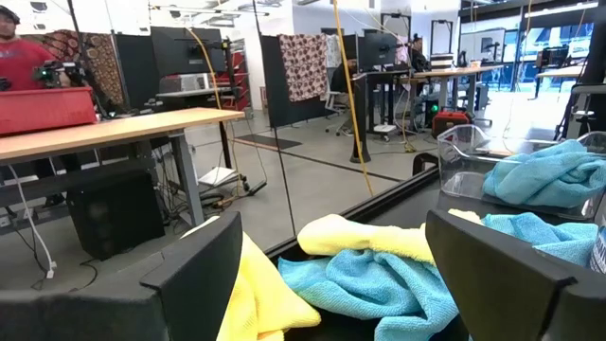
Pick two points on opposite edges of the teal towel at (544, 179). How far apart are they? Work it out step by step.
True size ≈ 9.3 cm
Edges: (544, 150), (544, 205)
Size in the image = 205 - 150 = 55 px
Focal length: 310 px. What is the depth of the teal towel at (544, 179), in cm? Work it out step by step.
Distance from the camera = focal length · true size / size in the image = 310 · 9.3 / 55 = 52.4 cm
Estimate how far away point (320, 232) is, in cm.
39.5
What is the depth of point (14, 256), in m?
2.14
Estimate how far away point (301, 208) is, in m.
2.51
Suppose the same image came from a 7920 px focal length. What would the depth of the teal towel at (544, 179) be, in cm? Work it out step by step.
Distance from the camera = focal length · true size / size in the image = 7920 · 9.3 / 55 = 1339.2 cm
